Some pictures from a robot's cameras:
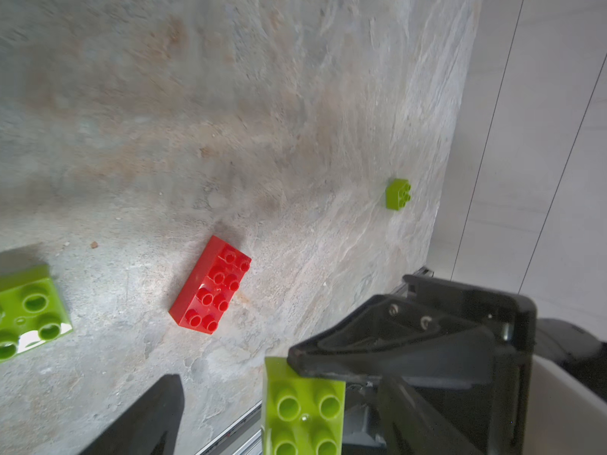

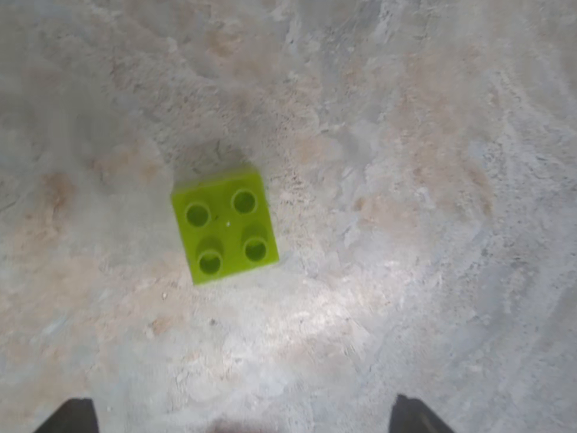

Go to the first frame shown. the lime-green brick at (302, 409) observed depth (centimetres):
9.9
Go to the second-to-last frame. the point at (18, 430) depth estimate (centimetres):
12.4
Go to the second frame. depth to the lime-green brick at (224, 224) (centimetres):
13.5
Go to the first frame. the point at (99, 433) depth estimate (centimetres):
15.6
